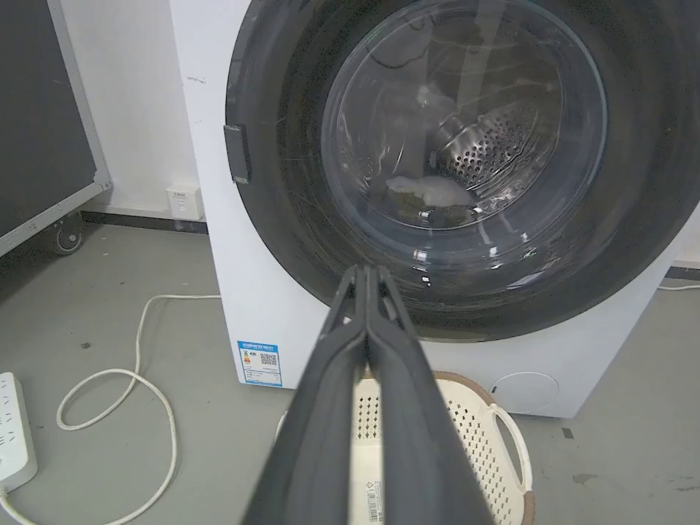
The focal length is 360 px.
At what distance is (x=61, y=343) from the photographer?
78.8 centimetres

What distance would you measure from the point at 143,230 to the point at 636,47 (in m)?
1.315

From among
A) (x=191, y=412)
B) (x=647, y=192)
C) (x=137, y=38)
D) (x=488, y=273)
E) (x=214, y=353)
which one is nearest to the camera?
(x=647, y=192)

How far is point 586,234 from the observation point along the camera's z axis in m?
0.373

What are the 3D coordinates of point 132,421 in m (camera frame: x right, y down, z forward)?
(-0.378, 0.278, 0.637)

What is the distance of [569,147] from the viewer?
37.8cm

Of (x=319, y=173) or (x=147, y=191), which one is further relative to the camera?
(x=147, y=191)

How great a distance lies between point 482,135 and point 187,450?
647 mm

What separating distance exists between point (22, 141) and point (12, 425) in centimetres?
62.4

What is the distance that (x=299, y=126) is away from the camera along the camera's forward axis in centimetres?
38.7

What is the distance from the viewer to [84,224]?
48.71 inches

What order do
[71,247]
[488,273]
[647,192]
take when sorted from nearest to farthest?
[647,192]
[488,273]
[71,247]

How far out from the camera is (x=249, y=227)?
473 mm

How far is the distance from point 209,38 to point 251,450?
1.928ft

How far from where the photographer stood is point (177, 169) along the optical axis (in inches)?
42.53

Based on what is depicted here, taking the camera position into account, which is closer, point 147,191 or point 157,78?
point 157,78

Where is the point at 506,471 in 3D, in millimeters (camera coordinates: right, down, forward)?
(201, 270, 446)

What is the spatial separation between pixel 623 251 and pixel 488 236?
147 mm

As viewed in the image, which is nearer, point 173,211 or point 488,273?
point 488,273

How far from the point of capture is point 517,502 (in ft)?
1.331

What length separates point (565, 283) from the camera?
39.8 centimetres

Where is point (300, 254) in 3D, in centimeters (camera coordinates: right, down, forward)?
(-6.1, -0.9, 44.6)

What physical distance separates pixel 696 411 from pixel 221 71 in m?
1.003
